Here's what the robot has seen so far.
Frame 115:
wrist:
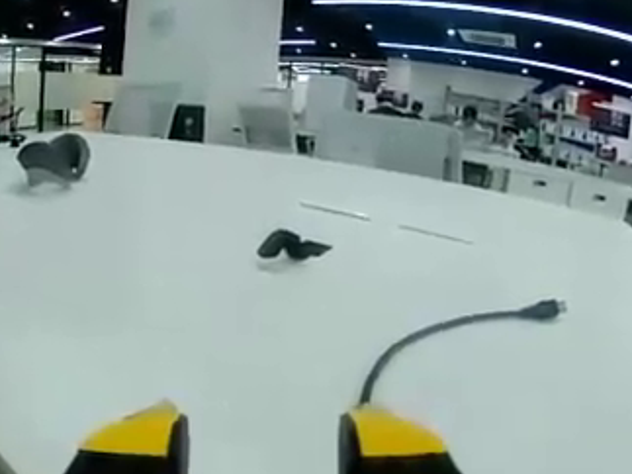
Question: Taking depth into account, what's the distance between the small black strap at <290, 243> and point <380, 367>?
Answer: Just about 193 millimeters.

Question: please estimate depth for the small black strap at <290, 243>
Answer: 427 millimeters.

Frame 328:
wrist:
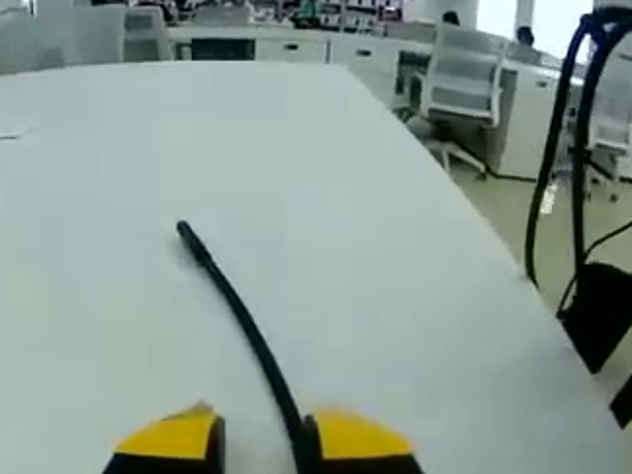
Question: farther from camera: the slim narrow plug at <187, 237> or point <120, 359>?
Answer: I think the slim narrow plug at <187, 237>.

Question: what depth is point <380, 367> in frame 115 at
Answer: The depth is 265 millimeters.

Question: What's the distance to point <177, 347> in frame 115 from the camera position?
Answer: 261 millimeters, roughly.

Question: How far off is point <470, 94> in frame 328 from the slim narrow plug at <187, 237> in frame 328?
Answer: Looks like 2339 millimeters.

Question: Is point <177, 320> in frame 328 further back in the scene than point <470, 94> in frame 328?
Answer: no

